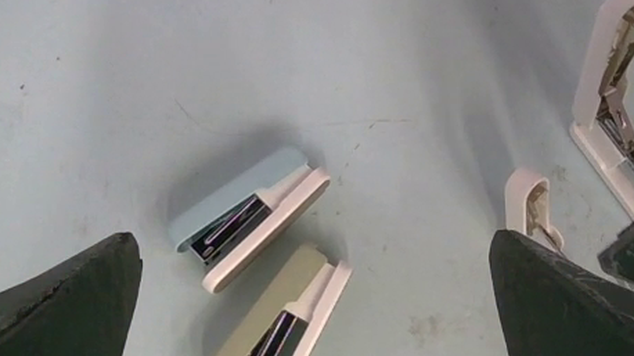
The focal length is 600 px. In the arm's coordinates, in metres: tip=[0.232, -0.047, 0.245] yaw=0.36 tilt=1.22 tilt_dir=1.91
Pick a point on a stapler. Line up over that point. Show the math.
Stapler: at (231, 225)
Going straight down, the gripper lands at: (302, 323)
Offset right in the image: about -0.044 m
Offset up in the image: about 0.059 m
Image right, in the arm's axes = (cos(yaw), sin(yaw)) = (cos(0.36), sin(0.36)) = (0.936, 0.352)
Image up, in the arm's axes = (-sin(yaw), cos(yaw)) = (-0.352, 0.936)
Move = offset right * image right + offset up * image up = -0.044 * (0.936, 0.352) + 0.059 * (-0.352, 0.936) = (-0.062, 0.040) m
New position = tip + move = (0.232, -0.047) + (-0.062, 0.040) = (0.170, -0.007) m
Length of the move = sqrt((-0.062)^2 + 0.040^2) = 0.074 m
Lined up to begin with (within 0.02 m)? 0.074 >= 0.02, so no
